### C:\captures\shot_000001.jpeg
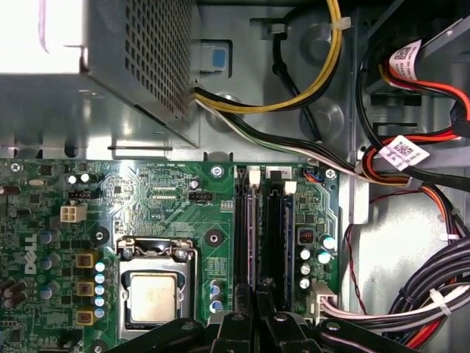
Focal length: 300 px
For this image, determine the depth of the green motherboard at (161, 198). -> roughly 0.196 meters
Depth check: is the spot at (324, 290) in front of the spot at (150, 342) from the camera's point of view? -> no
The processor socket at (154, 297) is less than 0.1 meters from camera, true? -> no
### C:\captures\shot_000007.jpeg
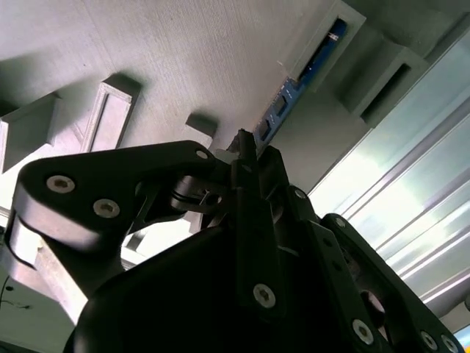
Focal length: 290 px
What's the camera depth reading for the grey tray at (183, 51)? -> roughly 0.148 meters
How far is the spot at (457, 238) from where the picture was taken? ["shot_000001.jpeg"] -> roughly 0.151 meters
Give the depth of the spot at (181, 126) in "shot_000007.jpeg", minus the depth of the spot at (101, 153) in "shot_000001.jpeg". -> -0.031 meters
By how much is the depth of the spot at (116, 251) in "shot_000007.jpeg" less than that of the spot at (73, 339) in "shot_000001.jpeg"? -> 0.120 meters
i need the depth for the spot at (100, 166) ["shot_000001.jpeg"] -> roughly 0.197 meters
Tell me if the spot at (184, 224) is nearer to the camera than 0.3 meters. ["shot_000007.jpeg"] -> yes
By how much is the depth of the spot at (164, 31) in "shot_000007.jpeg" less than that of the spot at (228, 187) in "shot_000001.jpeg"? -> 0.052 meters
